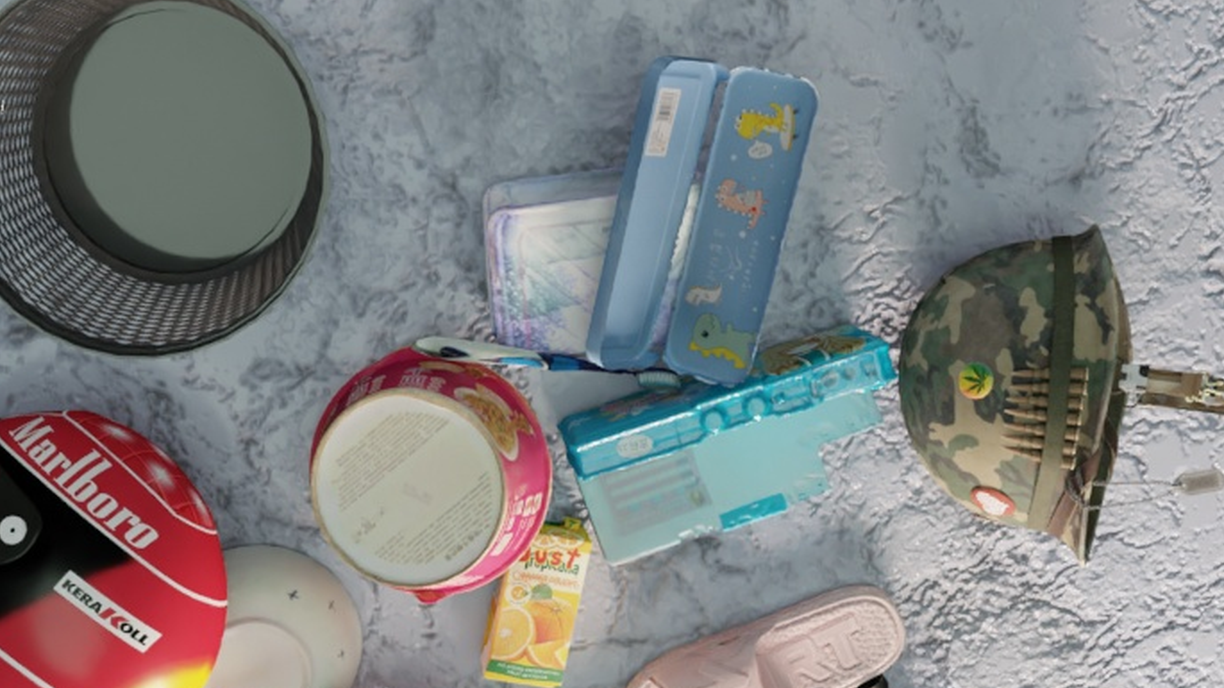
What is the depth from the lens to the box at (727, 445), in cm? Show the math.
Edge pixels: (578, 488), (896, 379)
Real span parallel to the image plane ≈ 23.7 cm
Span in the image = √((896 − 578)² + (488 − 379)²) = 336 px
Focal length ≈ 1640 px
Distance from the camera = focal length × real span / span in the image = 1640 × 23.7 / 336 = 115.7 cm
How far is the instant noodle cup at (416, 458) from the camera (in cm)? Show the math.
Edge pixels: (425, 352), (425, 603)
Real span parallel to the image plane ≈ 17.5 cm
Span in the image = 603 − 352 = 251 px
Distance from the camera = focal length × real span / span in the image = 1640 × 17.5 / 251 = 114.3 cm
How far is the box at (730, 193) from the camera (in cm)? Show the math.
Edge pixels: (738, 67), (669, 370)
Real span parallel to the image plane ≈ 20.3 cm
Span in the image = √((738 − 669)² + (370 − 67)²) = 311 px
Distance from the camera = focal length × real span / span in the image = 1640 × 20.3 / 311 = 107.0 cm
